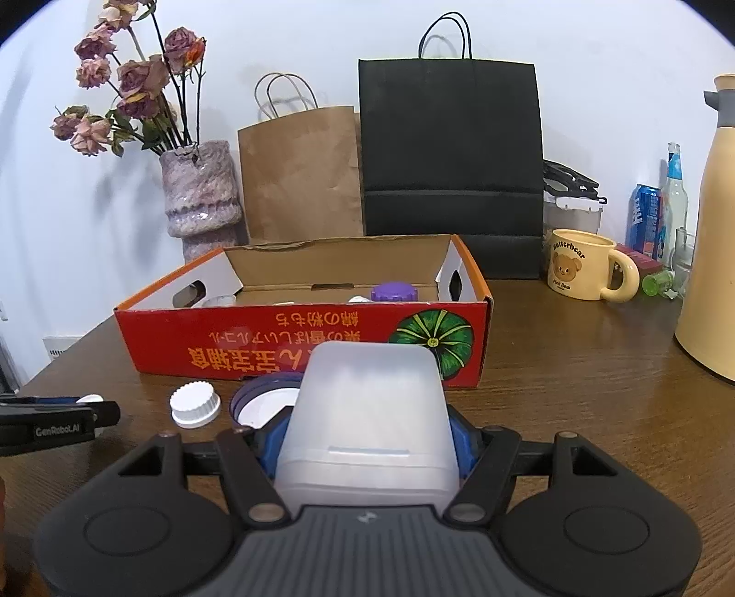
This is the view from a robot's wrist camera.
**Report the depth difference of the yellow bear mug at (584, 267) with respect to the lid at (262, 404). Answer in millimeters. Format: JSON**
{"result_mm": 127}

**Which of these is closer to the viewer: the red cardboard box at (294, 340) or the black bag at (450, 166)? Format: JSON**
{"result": "red cardboard box"}

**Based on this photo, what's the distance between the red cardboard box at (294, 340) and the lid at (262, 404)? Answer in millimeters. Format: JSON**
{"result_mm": 53}

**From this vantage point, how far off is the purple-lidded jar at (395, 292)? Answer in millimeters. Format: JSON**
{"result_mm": 383}

